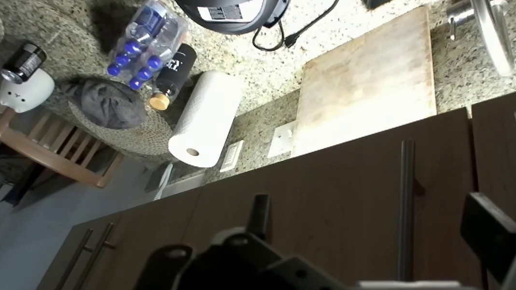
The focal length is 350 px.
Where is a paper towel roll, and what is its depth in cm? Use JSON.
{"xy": [197, 140], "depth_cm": 105.0}
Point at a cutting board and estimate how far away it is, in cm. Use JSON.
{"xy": [366, 94], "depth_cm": 85.1}
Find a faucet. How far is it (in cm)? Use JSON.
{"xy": [496, 46], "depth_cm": 54.3}
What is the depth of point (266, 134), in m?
1.14
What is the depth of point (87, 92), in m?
1.11
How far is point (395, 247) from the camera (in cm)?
30.3
